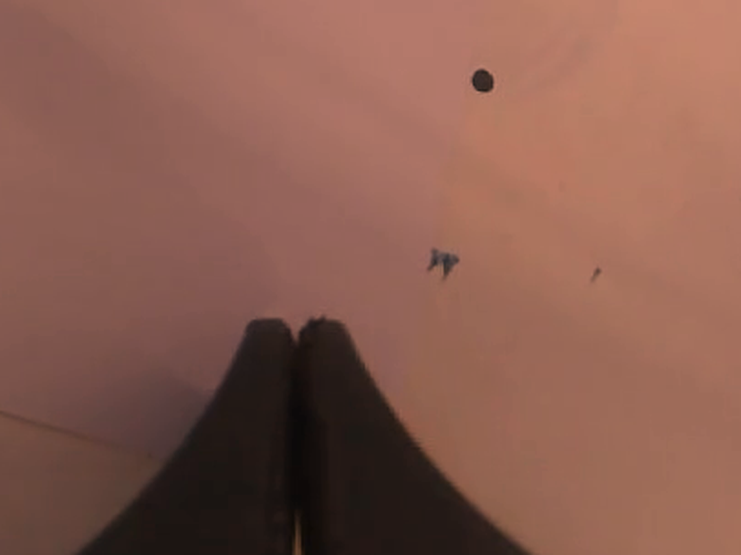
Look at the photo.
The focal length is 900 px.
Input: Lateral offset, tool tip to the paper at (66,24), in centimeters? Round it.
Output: 3 centimetres to the left, roughly.
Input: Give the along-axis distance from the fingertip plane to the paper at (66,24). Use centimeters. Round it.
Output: Around 3 centimetres to go.
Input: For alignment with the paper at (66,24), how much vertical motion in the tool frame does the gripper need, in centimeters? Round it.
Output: Move 4 centimetres up.
